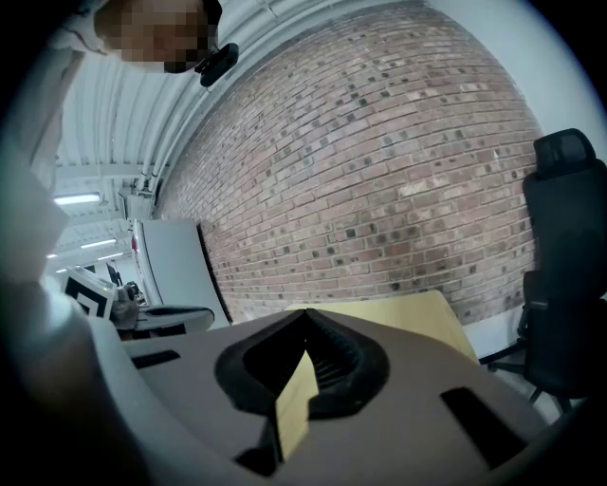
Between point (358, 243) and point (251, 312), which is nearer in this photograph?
point (358, 243)

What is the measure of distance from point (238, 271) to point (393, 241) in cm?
109.6

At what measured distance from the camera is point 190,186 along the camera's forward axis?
52.08 inches

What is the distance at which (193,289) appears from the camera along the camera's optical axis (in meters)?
1.052

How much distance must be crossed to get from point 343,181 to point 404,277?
52.6 cm

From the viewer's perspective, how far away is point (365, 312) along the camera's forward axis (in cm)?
41.3

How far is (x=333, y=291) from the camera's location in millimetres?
741

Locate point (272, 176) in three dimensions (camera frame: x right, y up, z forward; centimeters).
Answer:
(-19.2, 35.9, 79.8)

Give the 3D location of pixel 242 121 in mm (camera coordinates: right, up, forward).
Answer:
(-471, 869, 848)

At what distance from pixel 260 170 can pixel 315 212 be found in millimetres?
459

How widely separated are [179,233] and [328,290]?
134.8 cm

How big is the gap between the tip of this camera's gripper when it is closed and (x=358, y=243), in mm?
597

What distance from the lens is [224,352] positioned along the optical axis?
0.047 metres

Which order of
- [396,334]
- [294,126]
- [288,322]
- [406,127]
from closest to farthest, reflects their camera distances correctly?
1. [396,334]
2. [288,322]
3. [406,127]
4. [294,126]

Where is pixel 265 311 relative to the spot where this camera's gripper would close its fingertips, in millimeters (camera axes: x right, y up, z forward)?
(-307, -536, 918)

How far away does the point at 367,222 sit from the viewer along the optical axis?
613 mm

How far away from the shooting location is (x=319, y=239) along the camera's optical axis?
73.2 cm

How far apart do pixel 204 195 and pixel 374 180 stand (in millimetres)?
1418

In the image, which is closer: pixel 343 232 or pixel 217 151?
pixel 343 232

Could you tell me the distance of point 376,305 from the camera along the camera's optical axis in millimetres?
429

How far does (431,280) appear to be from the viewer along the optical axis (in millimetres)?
509

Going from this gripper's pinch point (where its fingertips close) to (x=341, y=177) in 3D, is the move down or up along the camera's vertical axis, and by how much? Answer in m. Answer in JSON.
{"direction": "up", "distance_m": 0.328}

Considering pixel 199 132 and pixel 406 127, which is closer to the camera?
pixel 406 127

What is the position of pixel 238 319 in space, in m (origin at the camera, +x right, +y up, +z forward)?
(-0.667, -0.830, 1.243)

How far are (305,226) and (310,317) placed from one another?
667 millimetres

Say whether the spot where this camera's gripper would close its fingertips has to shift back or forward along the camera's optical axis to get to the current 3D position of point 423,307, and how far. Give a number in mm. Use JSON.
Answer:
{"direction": "forward", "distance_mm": 212}

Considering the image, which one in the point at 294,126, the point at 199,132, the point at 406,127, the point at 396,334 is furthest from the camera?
the point at 199,132
